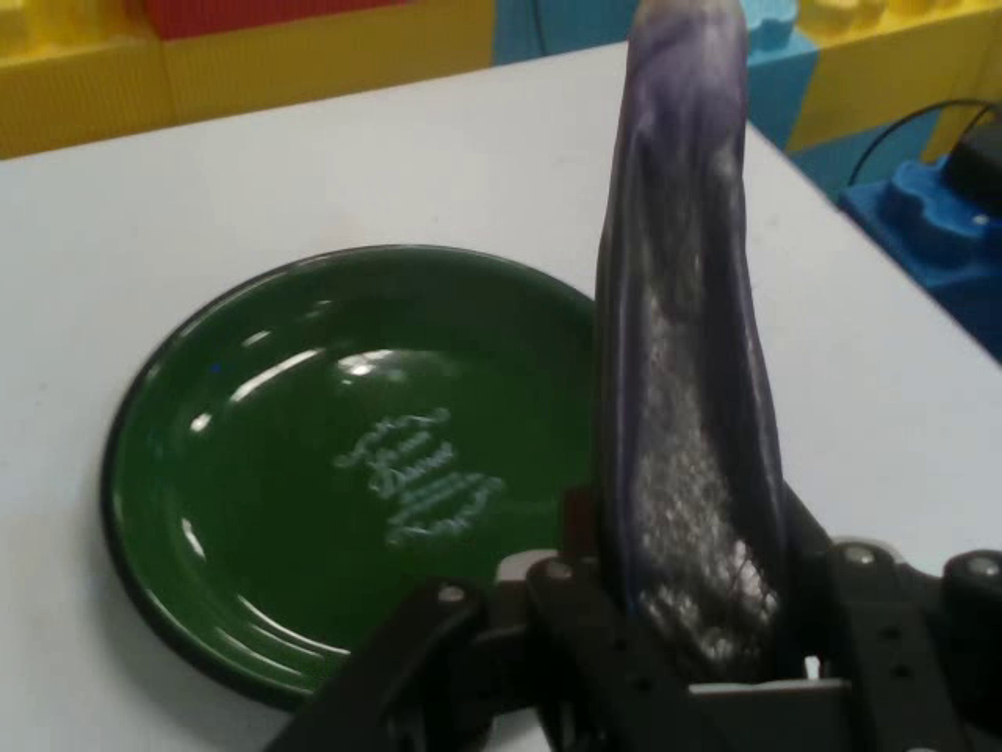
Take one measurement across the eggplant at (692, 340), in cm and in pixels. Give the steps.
Actual size ≈ 2.8 cm
Opposite edges: (597, 344), (758, 338)
Apparent size = sqrt((758 - 597)^2 + (344 - 338)^2) = 161 px
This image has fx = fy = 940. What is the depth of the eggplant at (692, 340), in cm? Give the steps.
Distance from the camera = focal length * actual size / apparent size = 940 * 2.8 / 161 = 16.3 cm
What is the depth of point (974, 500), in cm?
41.3
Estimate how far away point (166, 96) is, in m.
0.805
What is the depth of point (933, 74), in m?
1.322
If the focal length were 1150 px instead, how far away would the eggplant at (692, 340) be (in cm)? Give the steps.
Distance from the camera = focal length * actual size / apparent size = 1150 * 2.8 / 161 = 20.0 cm
